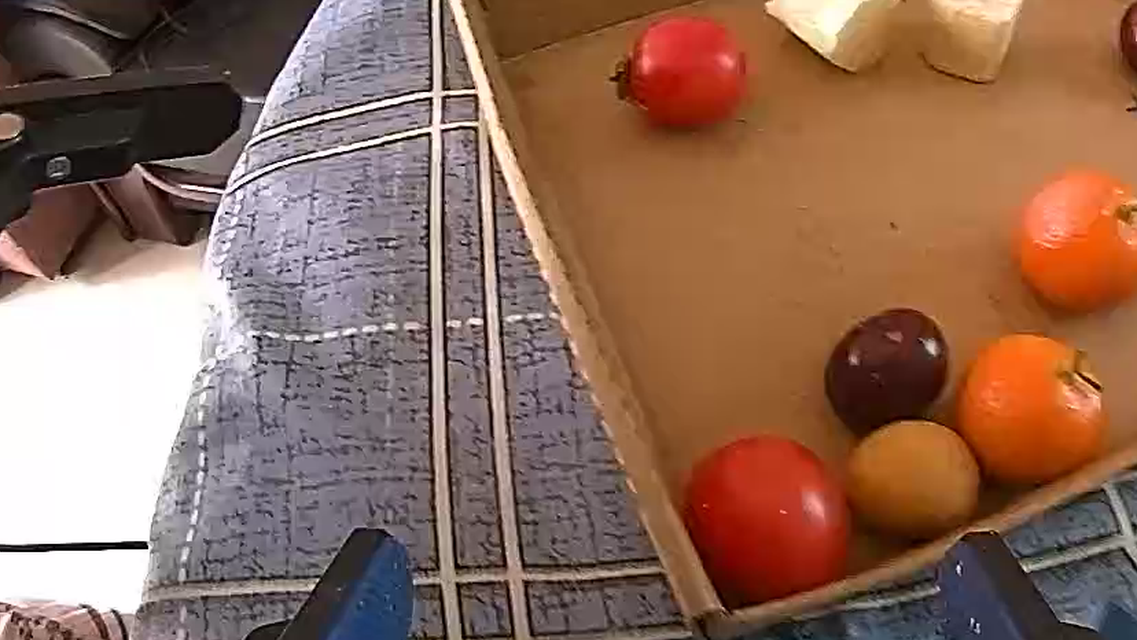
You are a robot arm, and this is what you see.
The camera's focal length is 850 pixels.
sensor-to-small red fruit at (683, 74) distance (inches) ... 8.8
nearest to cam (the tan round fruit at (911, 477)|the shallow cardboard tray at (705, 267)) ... tan round fruit
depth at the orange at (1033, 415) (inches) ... 6.3
